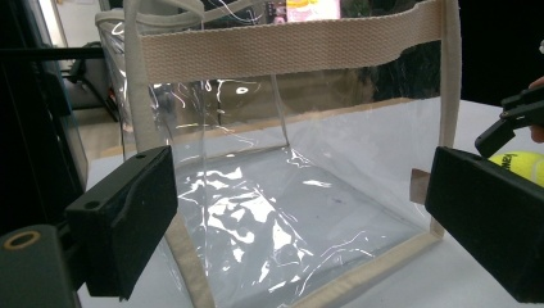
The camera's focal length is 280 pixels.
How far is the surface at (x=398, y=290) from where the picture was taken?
19.0 centimeters
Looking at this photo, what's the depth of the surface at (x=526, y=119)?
27.3 centimeters
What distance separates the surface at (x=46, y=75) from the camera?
119.4 centimeters
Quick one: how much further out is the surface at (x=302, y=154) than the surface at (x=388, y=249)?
17.9 centimeters
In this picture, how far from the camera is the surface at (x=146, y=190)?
7.8 centimeters
